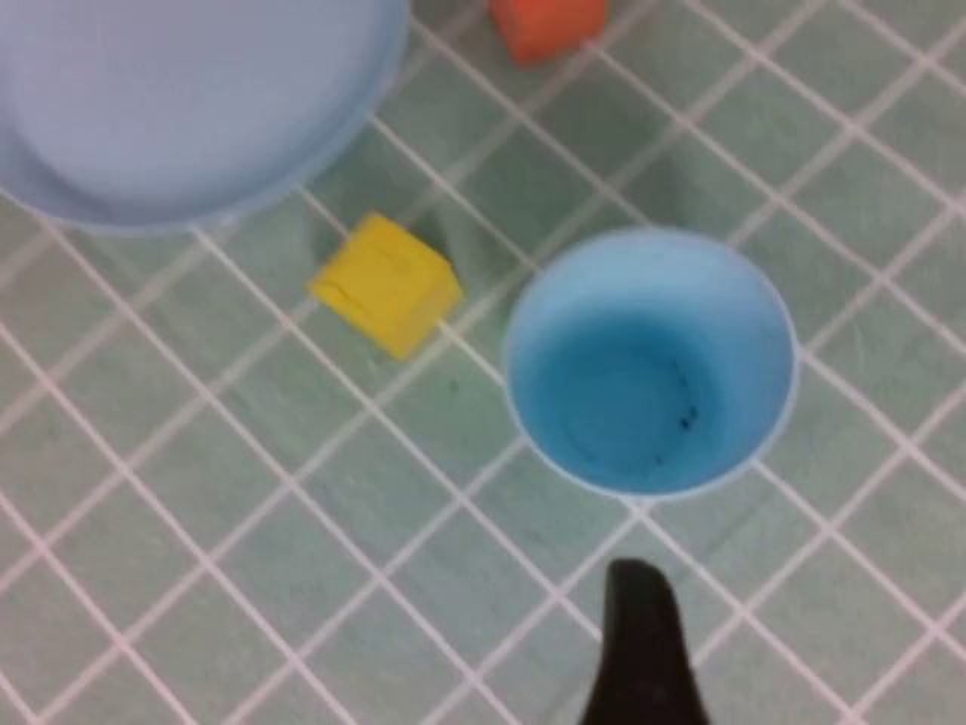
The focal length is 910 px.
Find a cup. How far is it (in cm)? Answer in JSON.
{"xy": [649, 364], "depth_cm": 32.4}
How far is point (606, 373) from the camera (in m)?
0.326
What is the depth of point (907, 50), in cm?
34.9
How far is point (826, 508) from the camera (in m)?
0.313
